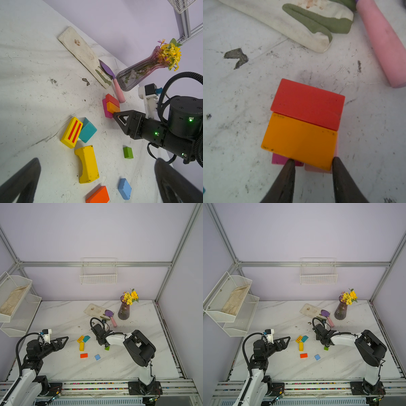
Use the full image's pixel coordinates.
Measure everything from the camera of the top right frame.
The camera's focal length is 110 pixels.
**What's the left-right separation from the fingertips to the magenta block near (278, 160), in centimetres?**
2.9 centimetres left.

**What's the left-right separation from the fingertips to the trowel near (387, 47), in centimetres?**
7.8 centimetres right.

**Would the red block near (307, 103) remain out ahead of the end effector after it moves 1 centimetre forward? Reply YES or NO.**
YES.

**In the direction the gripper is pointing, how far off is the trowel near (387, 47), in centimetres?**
6.4 centimetres.

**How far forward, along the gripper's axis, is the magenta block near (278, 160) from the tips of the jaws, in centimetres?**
0.6 centimetres.

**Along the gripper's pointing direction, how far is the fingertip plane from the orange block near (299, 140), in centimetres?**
0.6 centimetres.

